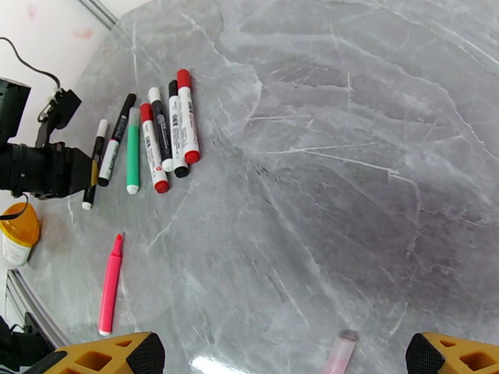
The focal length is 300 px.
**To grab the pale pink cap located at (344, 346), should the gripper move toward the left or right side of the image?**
Right

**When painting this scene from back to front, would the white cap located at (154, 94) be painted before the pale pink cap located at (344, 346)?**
Yes

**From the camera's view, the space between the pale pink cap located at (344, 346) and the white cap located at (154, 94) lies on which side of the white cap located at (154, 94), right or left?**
Right

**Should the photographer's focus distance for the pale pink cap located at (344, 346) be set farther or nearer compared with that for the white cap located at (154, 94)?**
Nearer

